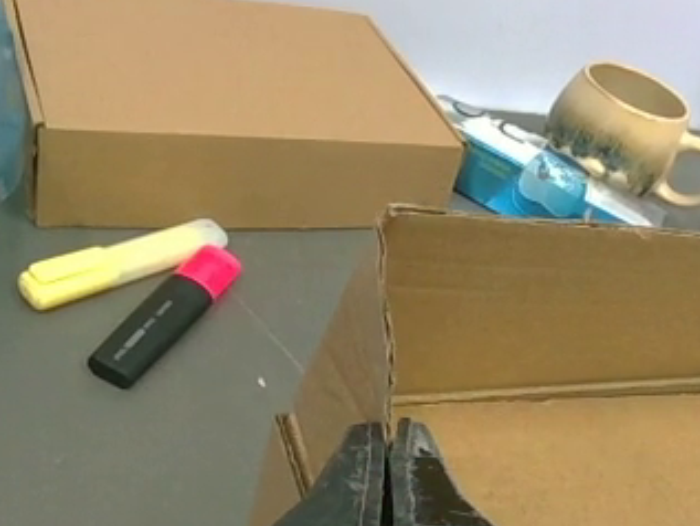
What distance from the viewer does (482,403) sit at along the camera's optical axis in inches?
7.74

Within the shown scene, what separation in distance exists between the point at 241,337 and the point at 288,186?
10.9 centimetres

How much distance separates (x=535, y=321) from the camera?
18.2cm

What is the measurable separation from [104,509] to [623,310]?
0.247 metres

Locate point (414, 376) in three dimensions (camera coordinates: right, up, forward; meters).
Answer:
(0.014, -0.025, 0.185)

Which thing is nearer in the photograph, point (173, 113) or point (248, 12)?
point (173, 113)

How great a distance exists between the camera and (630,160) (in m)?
0.621

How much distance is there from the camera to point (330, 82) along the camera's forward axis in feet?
1.877

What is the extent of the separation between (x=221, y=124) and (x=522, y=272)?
356 millimetres

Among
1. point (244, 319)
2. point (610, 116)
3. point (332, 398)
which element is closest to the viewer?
point (332, 398)

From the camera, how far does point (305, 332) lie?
47.1 cm

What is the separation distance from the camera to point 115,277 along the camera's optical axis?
45.0 centimetres

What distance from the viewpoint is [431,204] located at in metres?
0.573

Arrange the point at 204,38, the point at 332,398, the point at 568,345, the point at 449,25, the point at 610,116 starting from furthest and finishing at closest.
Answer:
the point at 449,25 > the point at 610,116 > the point at 204,38 > the point at 568,345 > the point at 332,398

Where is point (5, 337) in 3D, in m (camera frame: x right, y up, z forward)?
(-0.163, -0.036, 0.412)

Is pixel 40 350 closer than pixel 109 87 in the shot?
Yes

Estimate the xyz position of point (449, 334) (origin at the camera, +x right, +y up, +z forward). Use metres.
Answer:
(0.020, -0.015, 0.176)

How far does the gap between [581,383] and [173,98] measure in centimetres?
35.5

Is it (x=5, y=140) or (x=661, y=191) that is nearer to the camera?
(x=5, y=140)

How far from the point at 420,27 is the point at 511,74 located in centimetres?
10.7

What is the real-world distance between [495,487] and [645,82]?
22.11 inches

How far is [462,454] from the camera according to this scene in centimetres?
18.1

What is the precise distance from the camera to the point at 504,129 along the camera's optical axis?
2.029ft
